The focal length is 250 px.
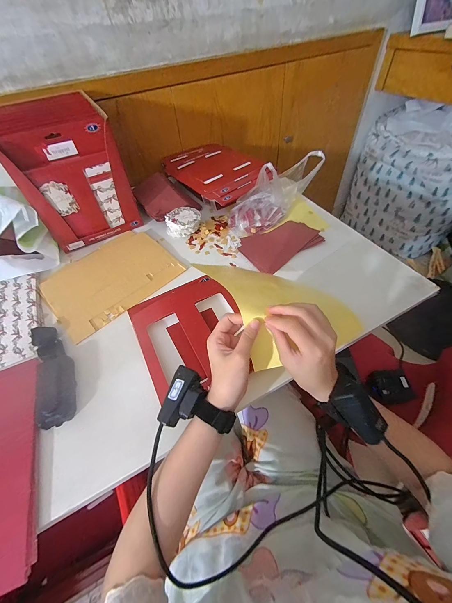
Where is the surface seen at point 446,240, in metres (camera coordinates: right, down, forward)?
(1.094, -0.302, 1.232)

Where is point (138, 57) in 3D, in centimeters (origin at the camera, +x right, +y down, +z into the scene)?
(-22.2, -61.9, 63.0)

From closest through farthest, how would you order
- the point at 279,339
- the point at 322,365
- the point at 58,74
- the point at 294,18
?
1. the point at 322,365
2. the point at 279,339
3. the point at 58,74
4. the point at 294,18

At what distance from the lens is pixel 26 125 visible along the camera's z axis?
44.2 cm

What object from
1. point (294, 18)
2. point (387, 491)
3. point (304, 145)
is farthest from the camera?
point (304, 145)

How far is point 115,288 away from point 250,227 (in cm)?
34.3

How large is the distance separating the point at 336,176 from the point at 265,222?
971 mm

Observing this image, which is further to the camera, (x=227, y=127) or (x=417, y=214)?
(x=417, y=214)

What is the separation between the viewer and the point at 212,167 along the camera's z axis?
0.702m

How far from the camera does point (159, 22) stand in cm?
61.2

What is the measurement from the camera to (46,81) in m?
0.577

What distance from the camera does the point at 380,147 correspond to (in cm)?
113.5

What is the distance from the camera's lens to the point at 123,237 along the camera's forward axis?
24.95 inches

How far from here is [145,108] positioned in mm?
685

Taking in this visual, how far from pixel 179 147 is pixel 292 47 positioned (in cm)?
48.4

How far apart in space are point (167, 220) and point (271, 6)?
70.3 cm

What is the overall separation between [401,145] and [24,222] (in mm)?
1401

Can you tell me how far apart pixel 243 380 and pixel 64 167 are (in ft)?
1.747

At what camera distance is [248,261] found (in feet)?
1.830

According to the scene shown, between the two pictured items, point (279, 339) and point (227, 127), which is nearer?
point (279, 339)

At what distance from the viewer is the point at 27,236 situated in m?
0.557

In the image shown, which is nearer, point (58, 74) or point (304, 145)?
point (58, 74)

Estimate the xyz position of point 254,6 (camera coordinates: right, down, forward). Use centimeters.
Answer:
(7.9, -80.7, 68.1)
